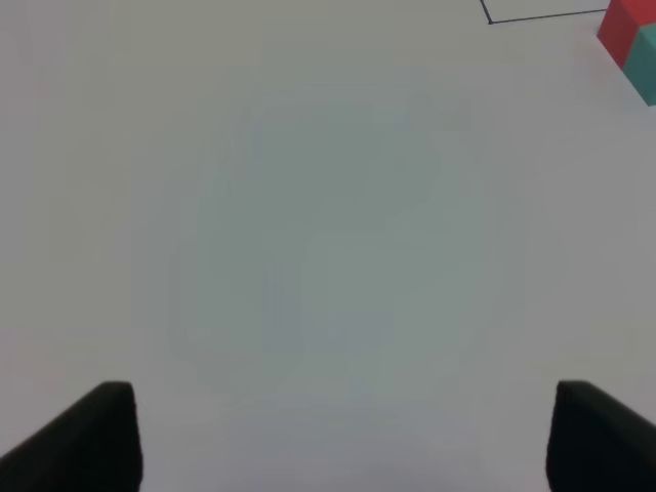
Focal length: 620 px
Which one is deeper in the image, the red cube @ (618, 29) or point (325, 238)? Tell me briefly.
Answer:
The red cube @ (618, 29), it's more distant.
Need depth of the teal-green cube @ (646, 63) from the camera. Answer in centimeters. Round it. Tell me briefly.
Answer:
Looks like 43 centimeters.
Need depth of point (158, 140) from the camera. Answer in centimeters. Round it. Tell me briefly.
Answer:
43 centimeters, roughly.
please estimate depth for point (421, 85)
Answer in centimeters. Round it. Tell me briefly.
Answer:
45 centimeters from the camera.
